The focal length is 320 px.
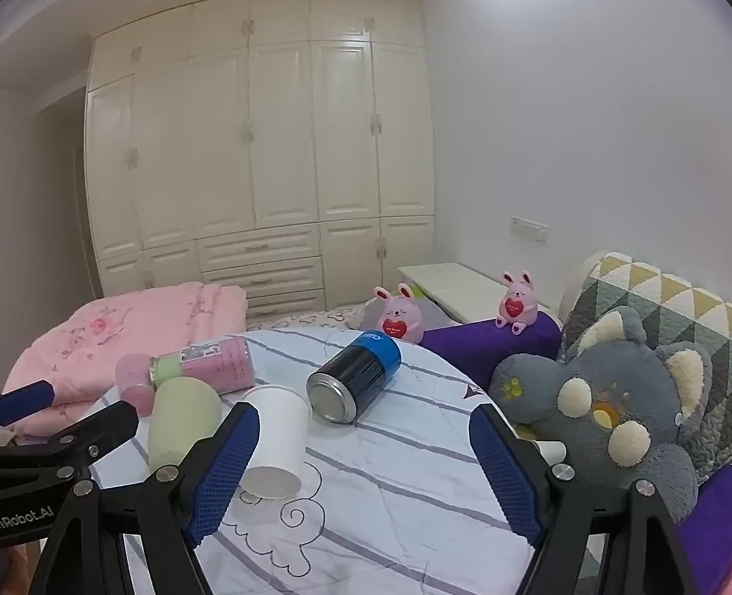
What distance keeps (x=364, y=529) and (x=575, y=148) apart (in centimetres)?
127.2

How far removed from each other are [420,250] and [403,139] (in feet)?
2.57

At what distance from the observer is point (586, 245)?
0.96 metres

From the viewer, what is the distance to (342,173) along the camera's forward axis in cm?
193.6

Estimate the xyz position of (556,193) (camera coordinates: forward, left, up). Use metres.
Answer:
(1.066, -0.739, 0.419)

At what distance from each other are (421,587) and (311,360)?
338 millimetres

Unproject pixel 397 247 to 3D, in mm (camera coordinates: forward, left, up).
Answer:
(2189, -210, 339)

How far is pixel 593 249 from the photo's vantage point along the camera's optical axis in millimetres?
928

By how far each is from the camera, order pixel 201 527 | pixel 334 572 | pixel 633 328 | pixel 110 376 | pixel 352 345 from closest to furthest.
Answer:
pixel 201 527
pixel 334 572
pixel 352 345
pixel 633 328
pixel 110 376

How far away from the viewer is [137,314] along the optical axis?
1078mm

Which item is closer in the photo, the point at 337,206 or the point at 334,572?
the point at 334,572

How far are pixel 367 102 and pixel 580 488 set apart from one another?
218.9 cm

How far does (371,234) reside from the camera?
2110 mm

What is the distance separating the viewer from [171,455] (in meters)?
0.20

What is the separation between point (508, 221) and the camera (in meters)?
1.40

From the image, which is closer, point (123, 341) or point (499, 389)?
point (499, 389)

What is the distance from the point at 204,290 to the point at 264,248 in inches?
24.37

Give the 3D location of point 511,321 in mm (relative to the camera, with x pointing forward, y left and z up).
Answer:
(824, -398, -61)

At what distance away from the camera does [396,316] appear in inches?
28.94

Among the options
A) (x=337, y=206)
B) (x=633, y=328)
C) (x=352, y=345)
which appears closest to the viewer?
(x=352, y=345)

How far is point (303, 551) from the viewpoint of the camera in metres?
0.18

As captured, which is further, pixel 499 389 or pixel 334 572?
pixel 499 389

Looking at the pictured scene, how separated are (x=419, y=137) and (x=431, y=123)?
0.485 ft
